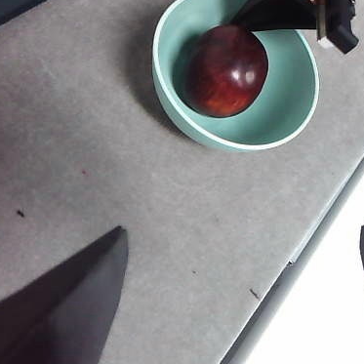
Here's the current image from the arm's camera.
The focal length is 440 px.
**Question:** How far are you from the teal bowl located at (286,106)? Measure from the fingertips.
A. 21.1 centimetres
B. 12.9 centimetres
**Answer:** A. 21.1 centimetres

